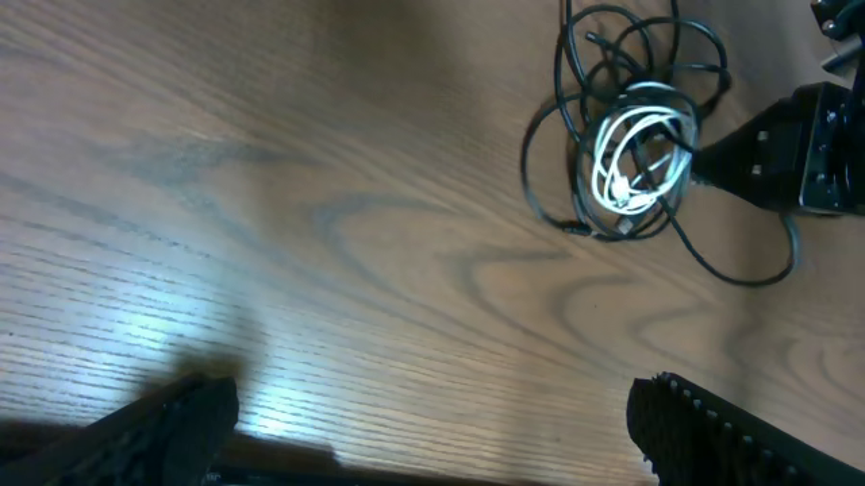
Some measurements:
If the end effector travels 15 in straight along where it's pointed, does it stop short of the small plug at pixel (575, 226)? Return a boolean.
False
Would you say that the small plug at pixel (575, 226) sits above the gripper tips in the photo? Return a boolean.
True.
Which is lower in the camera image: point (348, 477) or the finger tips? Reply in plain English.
Point (348, 477) is lower in the camera image.
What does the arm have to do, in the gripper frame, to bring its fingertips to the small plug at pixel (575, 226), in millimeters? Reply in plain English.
In the end effector's own frame, reaching the small plug at pixel (575, 226) takes a move of 118 mm right, 78 mm down and 269 mm forward.
